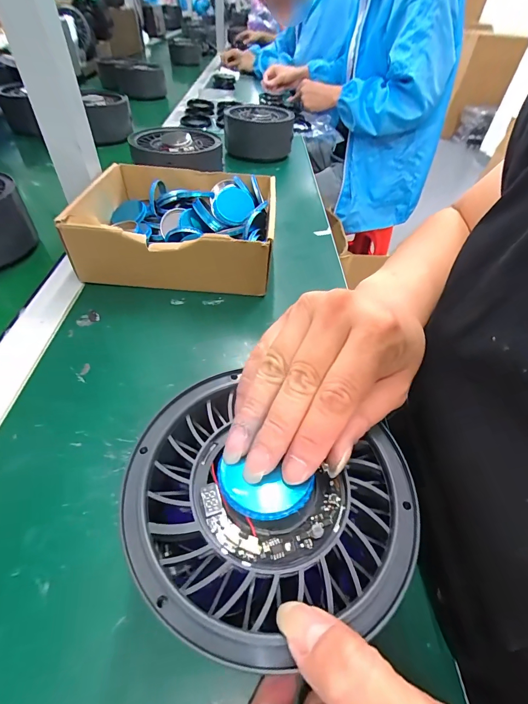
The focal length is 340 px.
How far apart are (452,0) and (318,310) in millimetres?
1139

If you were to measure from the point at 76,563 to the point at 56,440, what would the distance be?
0.088 m

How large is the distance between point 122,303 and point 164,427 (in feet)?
0.742

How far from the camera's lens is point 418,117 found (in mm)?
949

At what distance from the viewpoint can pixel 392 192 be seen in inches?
44.04

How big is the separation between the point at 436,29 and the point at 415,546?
116.4 centimetres

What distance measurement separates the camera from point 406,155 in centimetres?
107.2

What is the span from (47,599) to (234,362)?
20.0 cm

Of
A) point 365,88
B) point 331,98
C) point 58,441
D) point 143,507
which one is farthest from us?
point 331,98

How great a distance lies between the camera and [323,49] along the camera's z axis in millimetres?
1316

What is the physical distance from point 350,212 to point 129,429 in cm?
109.9

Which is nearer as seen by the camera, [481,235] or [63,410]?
[481,235]

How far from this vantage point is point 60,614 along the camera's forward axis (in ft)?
0.584

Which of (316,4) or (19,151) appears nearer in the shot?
(19,151)

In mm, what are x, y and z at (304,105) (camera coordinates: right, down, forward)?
(128, -783, 1070)

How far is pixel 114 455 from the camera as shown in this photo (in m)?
0.240

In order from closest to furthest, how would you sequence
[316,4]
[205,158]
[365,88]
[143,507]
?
[143,507], [205,158], [365,88], [316,4]

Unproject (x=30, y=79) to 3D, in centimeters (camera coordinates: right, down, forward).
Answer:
(-22.6, -26.4, 32.6)

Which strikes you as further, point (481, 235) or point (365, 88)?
point (365, 88)

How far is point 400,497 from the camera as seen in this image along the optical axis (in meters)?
0.164

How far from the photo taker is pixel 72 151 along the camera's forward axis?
1.267ft

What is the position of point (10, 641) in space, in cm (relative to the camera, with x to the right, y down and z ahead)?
(-12.8, 14.6, 17.0)

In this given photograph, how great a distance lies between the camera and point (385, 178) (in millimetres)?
1102
